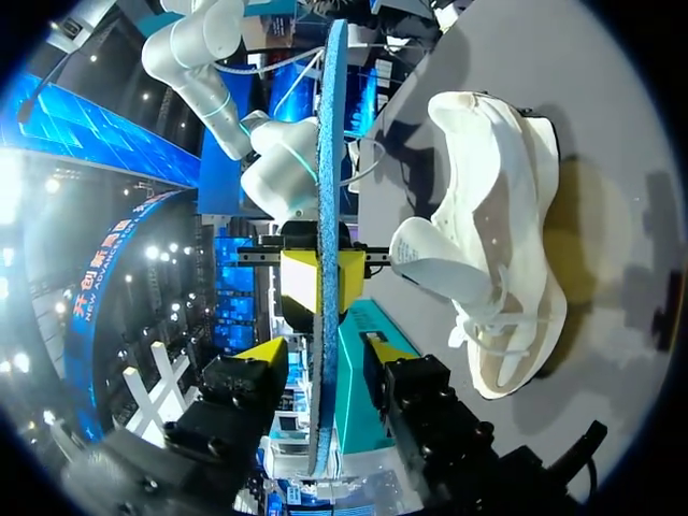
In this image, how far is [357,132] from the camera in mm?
2065

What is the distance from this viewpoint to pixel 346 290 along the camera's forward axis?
0.352 ft

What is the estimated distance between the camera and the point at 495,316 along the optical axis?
0.13m

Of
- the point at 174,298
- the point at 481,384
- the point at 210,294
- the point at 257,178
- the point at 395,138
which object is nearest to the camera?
the point at 481,384

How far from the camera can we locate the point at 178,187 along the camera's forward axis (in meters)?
4.33

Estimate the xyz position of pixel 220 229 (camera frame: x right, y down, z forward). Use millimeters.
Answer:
(-3360, -812, 6005)

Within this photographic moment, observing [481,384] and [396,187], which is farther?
[396,187]

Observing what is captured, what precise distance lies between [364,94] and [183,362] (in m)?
6.50

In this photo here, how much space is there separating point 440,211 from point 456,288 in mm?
75

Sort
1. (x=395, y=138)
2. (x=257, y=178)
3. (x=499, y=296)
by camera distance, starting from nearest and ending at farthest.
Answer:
(x=499, y=296) < (x=257, y=178) < (x=395, y=138)

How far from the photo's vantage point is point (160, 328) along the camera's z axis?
4178mm

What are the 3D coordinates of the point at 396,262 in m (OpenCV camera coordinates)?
(0.036, 0.003, 0.135)

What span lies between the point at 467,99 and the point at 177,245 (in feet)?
20.91

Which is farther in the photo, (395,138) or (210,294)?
(210,294)

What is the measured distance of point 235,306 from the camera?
6.27m

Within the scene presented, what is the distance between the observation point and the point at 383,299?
0.63 m

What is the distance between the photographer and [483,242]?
4.75 inches

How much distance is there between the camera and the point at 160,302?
4279mm

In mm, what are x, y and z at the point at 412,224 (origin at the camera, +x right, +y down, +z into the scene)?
(54, -24, 156)

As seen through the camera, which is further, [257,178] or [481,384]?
[257,178]

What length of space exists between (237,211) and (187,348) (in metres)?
5.33

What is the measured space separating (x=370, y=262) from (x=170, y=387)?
18.988 feet

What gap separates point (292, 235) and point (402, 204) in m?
0.39
